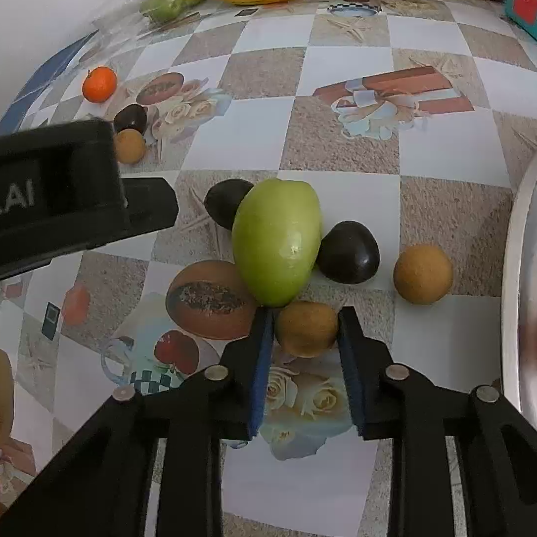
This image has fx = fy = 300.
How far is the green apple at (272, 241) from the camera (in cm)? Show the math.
True size: about 3.4 cm
Edge pixels: (232, 237), (318, 247)
Size in the image = sqrt((318 - 232)^2 + (247 - 237)^2) = 87 px
Depth = focal length * true size / size in the image = 300 * 3.4 / 87 = 11.7 cm
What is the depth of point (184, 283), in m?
0.149
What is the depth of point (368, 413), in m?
0.067
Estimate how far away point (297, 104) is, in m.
0.183
